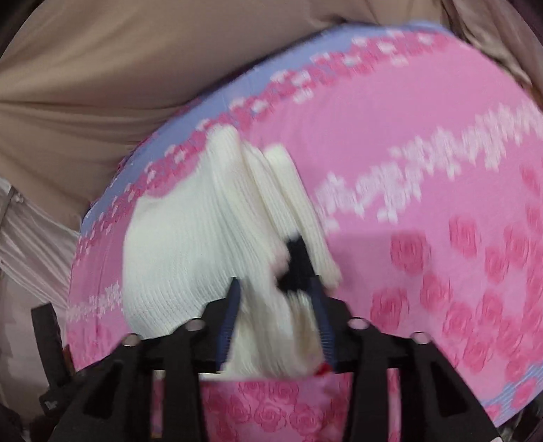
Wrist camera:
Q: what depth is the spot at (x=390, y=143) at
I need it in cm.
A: 20.3 centimetres
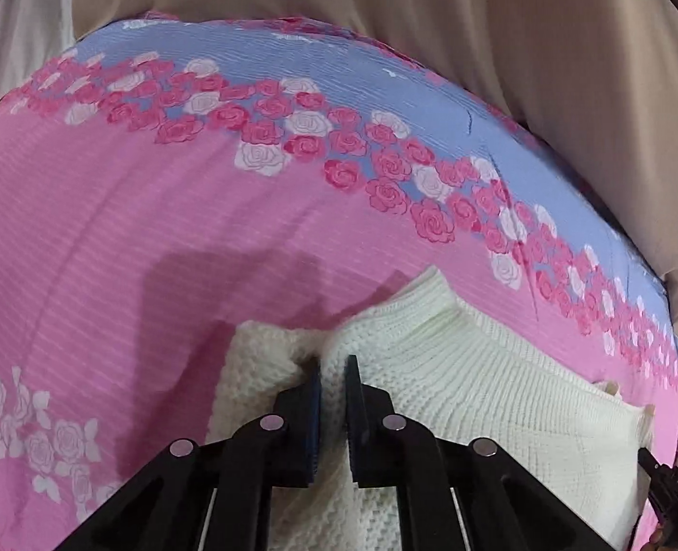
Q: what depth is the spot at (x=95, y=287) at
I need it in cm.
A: 12.3 centimetres
